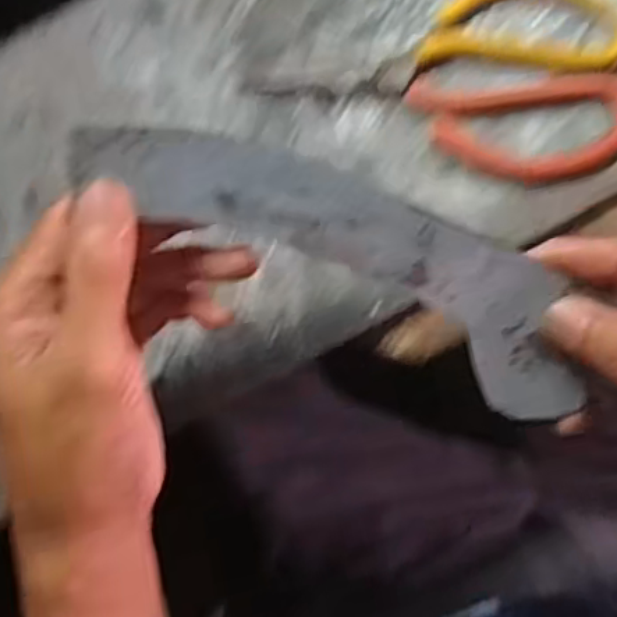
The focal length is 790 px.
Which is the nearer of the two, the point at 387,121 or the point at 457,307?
the point at 457,307

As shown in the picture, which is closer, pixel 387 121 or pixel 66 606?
pixel 66 606

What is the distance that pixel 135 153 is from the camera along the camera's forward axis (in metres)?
0.267

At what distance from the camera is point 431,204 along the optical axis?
35.8 centimetres

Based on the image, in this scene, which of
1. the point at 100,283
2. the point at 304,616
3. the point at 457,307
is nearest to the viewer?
the point at 100,283

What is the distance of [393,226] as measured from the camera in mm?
288

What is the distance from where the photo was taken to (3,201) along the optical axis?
386mm

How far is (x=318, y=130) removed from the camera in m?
0.376

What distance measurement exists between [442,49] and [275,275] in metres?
0.137

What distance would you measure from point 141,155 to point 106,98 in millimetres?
140

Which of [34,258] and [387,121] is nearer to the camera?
[34,258]

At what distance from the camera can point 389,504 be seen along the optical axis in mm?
554

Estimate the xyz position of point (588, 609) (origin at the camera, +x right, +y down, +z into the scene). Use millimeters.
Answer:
(163, 173, 470)

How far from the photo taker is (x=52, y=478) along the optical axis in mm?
260

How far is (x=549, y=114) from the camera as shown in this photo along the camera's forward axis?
362mm

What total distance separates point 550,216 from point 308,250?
132 mm

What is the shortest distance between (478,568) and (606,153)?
29.2 centimetres

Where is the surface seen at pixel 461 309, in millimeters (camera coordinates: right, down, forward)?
(59, -1, 301)

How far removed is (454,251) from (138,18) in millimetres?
220

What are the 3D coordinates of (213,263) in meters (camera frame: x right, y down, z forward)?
(-0.035, -0.018, 0.293)

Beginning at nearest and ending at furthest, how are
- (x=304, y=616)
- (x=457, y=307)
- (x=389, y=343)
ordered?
(x=457, y=307) → (x=389, y=343) → (x=304, y=616)

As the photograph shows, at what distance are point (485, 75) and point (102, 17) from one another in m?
0.199

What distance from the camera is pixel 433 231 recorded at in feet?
0.950
